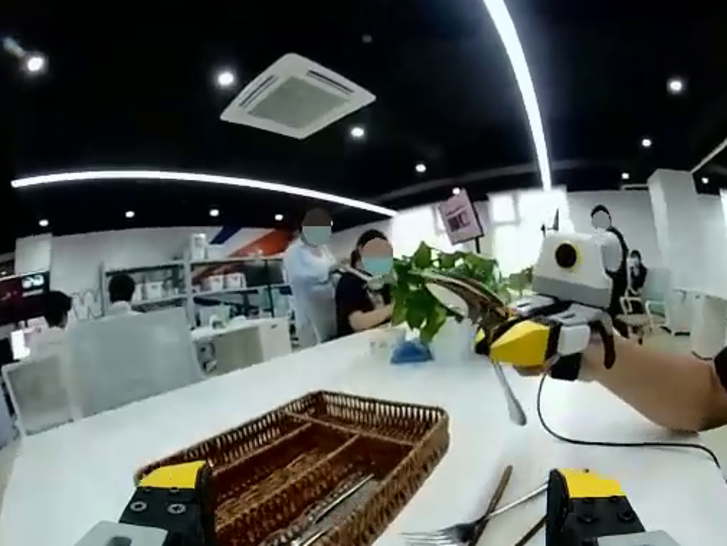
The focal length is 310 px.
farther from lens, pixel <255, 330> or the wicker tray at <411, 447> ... Pixel <255, 330>.
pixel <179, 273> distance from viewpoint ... 443 centimeters.
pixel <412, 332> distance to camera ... 91 centimeters.
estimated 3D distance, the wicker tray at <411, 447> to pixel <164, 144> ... 356 centimeters.
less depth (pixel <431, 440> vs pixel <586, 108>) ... Pixel <431, 440>.
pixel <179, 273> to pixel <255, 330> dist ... 259 centimeters.
